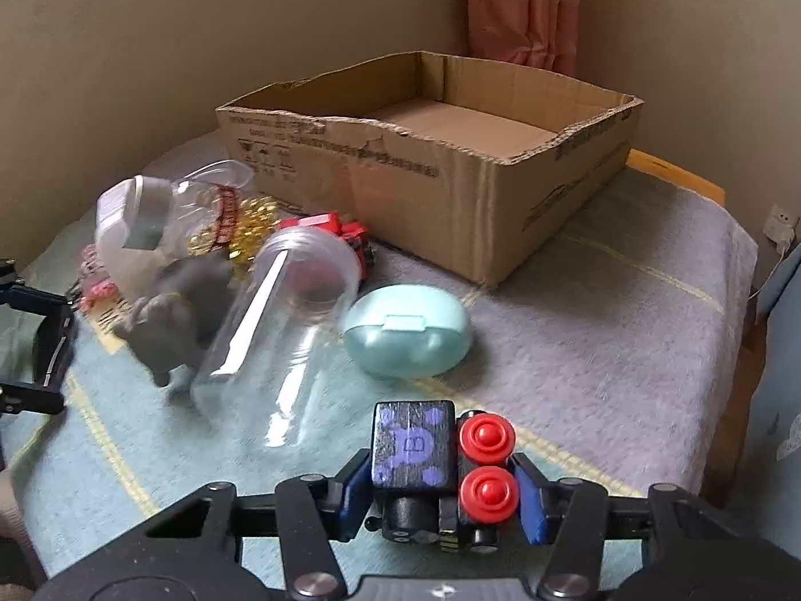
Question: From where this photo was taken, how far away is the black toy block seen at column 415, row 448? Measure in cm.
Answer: 12.6 cm

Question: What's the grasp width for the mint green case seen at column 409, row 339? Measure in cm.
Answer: 5.8 cm

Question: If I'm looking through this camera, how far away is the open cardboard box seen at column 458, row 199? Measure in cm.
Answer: 19.0 cm

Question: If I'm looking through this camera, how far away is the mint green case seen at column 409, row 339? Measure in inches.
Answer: 7.1 in

